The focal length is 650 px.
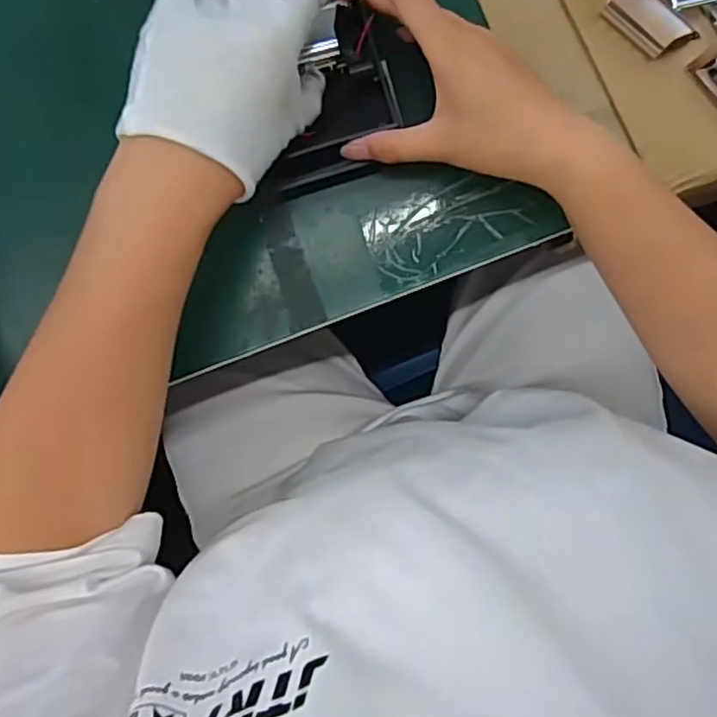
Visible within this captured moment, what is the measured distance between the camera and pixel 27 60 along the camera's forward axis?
1.322 ft

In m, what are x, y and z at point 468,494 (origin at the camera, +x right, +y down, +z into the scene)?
(0.049, 0.056, 0.292)

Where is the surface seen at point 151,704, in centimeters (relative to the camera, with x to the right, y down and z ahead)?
(-7.2, 11.9, 25.8)

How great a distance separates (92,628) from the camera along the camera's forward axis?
0.31m

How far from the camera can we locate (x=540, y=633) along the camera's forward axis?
0.24 meters

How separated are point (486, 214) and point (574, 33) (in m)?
0.13

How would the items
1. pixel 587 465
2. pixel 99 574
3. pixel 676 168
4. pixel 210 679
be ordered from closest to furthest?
pixel 210 679, pixel 587 465, pixel 99 574, pixel 676 168

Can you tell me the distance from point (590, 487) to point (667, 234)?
0.527ft

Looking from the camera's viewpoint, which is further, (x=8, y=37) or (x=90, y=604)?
(x=8, y=37)

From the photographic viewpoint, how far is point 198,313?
401 millimetres

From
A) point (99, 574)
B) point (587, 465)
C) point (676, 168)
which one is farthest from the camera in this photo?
point (676, 168)

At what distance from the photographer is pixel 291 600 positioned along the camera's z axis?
275mm

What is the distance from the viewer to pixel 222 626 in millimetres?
285

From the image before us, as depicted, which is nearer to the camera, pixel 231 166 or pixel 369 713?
pixel 369 713

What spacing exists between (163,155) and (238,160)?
0.111 feet

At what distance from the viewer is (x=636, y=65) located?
0.37 m

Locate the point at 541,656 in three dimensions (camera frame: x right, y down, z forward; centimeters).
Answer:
(6.2, 9.7, 23.2)

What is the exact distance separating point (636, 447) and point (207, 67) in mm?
272

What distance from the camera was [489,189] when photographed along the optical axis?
391mm

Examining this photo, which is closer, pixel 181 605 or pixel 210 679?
pixel 210 679

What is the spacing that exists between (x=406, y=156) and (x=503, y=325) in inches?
10.92

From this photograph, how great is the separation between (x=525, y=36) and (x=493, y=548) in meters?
0.30

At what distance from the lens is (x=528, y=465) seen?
30.3 cm
